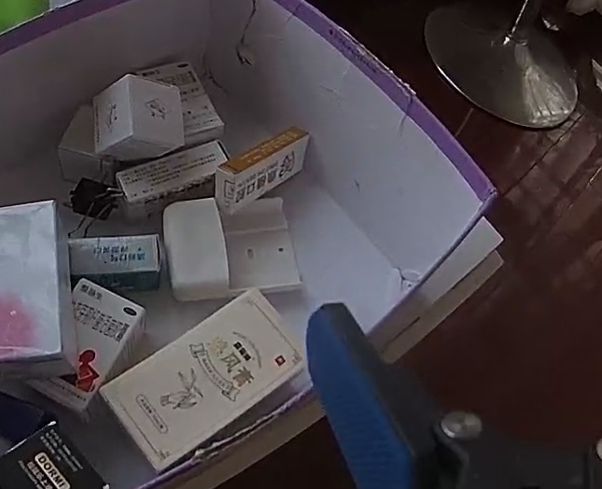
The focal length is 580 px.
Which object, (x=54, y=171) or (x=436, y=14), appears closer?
(x=54, y=171)

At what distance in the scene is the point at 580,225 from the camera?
116.1cm

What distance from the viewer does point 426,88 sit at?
1.236m

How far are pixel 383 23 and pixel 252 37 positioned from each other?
102.1 centimetres

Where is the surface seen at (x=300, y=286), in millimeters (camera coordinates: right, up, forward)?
(0, -27, 369)

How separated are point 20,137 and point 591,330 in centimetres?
107.6

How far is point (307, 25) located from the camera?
1.129 feet

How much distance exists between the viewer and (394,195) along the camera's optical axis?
36.3cm

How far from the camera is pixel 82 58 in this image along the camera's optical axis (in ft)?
1.105

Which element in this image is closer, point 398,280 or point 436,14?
point 398,280

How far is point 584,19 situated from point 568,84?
0.298 m

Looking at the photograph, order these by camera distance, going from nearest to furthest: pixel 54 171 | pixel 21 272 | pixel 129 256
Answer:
1. pixel 21 272
2. pixel 129 256
3. pixel 54 171

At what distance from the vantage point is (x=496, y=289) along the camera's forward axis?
3.407ft

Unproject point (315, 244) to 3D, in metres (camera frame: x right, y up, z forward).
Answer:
(0.010, 0.000, 0.392)

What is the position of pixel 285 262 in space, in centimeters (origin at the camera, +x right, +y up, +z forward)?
(-1.0, -1.2, 37.7)

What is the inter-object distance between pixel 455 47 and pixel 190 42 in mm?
1056

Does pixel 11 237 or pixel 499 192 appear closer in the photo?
pixel 11 237

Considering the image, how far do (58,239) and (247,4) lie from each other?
209 millimetres

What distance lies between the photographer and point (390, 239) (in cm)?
38.5

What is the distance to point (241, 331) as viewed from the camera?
0.974 feet

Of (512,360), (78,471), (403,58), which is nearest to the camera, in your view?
(78,471)

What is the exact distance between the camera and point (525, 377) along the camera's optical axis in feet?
3.175

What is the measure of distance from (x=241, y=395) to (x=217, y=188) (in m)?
0.137
